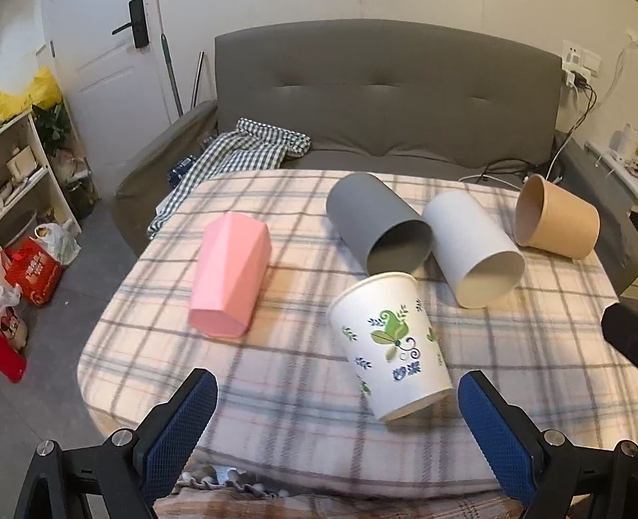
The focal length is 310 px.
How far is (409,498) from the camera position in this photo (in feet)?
0.501

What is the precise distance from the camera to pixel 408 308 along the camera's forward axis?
180 mm

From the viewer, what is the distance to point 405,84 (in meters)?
0.789

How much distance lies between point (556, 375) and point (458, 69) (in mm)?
862

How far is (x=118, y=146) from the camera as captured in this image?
4.397 feet

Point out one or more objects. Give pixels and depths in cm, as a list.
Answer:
- plaid-covered table (297, 384): 21.2 cm
- grey sofa (383, 107): 84.5 cm

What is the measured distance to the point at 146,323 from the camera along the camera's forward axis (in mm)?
261

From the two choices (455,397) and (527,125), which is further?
(527,125)

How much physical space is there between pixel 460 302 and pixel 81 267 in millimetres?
1528

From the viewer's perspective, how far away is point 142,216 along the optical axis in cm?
76.7

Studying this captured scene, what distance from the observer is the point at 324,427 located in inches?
7.32

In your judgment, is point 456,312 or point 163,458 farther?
point 456,312

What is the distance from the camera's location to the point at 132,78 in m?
1.050

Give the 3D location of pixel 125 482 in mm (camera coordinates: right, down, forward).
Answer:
(-45, 48, 46)

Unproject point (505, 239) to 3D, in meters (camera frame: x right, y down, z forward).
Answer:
(0.150, -0.019, 0.218)

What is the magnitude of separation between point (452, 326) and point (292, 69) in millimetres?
920

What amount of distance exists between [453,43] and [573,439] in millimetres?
950

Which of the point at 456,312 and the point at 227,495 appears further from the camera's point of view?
the point at 456,312
